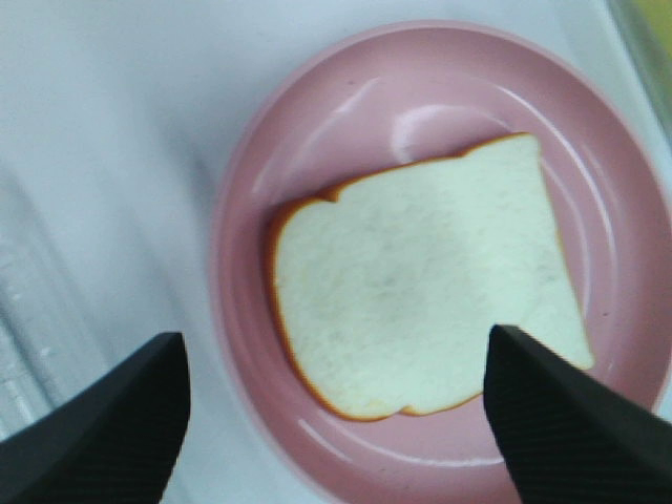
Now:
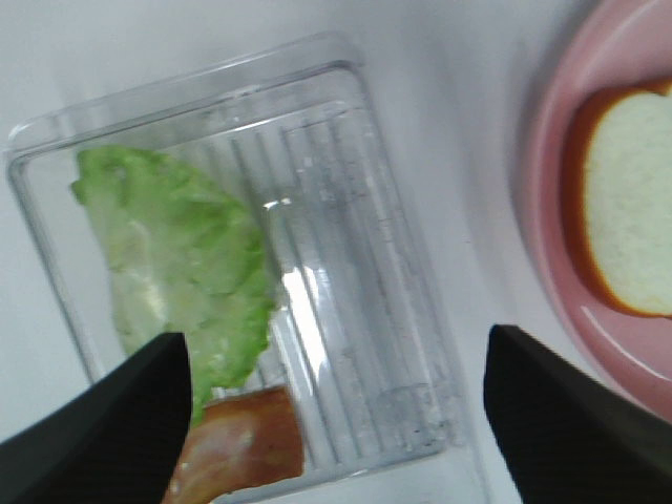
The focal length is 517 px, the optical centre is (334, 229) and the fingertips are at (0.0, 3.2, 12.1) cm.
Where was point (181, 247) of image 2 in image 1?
out of view
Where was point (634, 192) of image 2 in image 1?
[329, 299]
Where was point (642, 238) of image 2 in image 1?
[347, 343]
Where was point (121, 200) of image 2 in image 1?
out of view
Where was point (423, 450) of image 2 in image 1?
out of view
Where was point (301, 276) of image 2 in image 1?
out of view
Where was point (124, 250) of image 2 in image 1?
out of view
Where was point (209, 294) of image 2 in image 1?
out of view
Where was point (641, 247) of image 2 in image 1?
[347, 352]
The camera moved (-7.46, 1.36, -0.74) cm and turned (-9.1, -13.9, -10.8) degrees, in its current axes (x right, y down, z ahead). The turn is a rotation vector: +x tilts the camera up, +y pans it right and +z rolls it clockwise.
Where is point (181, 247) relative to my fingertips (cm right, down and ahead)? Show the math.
In image 1: out of view, so can't triangulate
Estimated depth ≈ 19.7 cm
Right of the camera = (x - centre x) × depth / focal length = (181 - 334) × 19.7 / 517 = -5.8 cm
Down from the camera = (y - centre y) × depth / focal length = (247 - 229) × 19.7 / 517 = 0.7 cm
From the fingertips = (right, down, depth) - fingertips = (-5.8, 0.7, 19.7) - (0.0, 3.2, 12.1) = (-5.8, -2.5, 7.6) cm
If I closed now, would that point be between the fingertips? no
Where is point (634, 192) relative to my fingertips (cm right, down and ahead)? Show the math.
In image 1: (329, 299)
Lens distortion: small
With the camera's turn undone = (329, 299) rotated by (9.1, 13.9, 10.8) degrees = (450, 227)
Disparity in x = 450 - 634 = -184 px
Pixels from centre = 450 - 334 = 116 px
Depth = (focal length × move right - pixels from centre × move ahead) / disparity = (517 × (-7.46) - 116 × (-0.74)) / (-184) = (-3856.82 - (-85.84)) / (-184) = -3770.98 / (-184) = 20.5 cm
Right of the camera = (x - centre x) × depth / focal length = (634 - 334) × 20.5 / 517 = 11.9 cm
Down from the camera = (y - centre y) × depth / focal length = (192 - 229) × 20.5 / 517 = -1.5 cm
From the fingertips = (right, down, depth) - fingertips = (11.9, -1.5, 20.5) - (0.0, 3.2, 12.1) = (11.9, -4.7, 8.4) cm
If I closed now, would that point be between the fingertips? no
